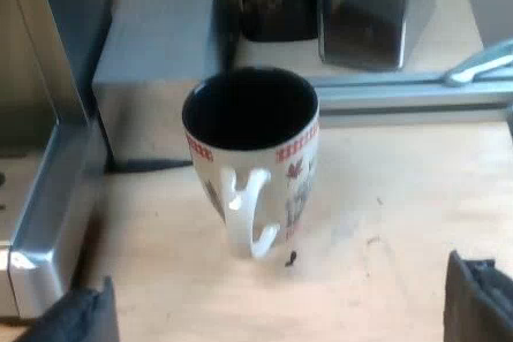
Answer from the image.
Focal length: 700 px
### With a horizontal ruler's zero at the left edge of the photo, which has the larger reading, the white patterned mug or the metal block at (165,32)?
the white patterned mug

### To tow the metal block at (165,32) further from the centre of the photo, which side of it should the rope be tied to, right or left?
left

